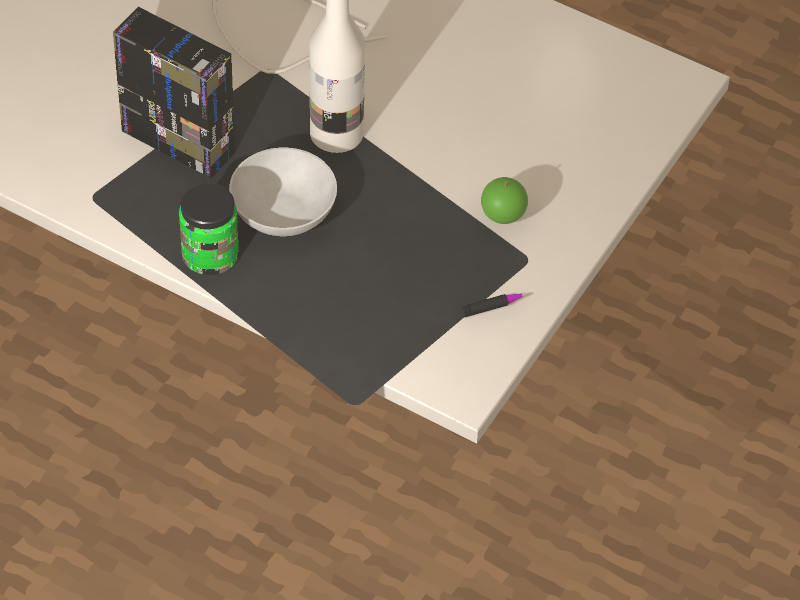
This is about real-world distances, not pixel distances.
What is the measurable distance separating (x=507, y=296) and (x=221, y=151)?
18.03 inches

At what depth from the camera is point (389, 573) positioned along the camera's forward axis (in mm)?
4310

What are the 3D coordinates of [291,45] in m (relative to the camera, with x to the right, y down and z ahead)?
(-0.158, -0.371, 3.781)

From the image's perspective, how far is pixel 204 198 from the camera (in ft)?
11.33

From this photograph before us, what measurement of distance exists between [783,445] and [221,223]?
142.9 cm

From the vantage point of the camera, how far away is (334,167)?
11.939 feet

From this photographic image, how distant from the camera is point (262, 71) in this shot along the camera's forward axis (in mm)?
3745

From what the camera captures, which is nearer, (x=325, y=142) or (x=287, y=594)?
(x=325, y=142)

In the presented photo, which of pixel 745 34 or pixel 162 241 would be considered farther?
pixel 745 34

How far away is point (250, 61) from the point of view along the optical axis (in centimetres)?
375.2

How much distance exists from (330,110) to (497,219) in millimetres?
277

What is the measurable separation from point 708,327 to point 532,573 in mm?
617

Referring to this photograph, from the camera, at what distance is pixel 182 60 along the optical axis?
11.418 ft

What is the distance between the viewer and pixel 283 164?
141.89 inches

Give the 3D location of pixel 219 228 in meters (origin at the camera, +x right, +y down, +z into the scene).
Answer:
(-0.239, -0.095, 3.443)

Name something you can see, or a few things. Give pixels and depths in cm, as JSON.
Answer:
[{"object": "box", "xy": [175, 91], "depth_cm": 352.2}, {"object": "bowl", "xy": [283, 191], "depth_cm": 360.4}]

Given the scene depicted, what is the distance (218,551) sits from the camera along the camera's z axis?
432.9cm

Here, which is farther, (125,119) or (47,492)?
(47,492)
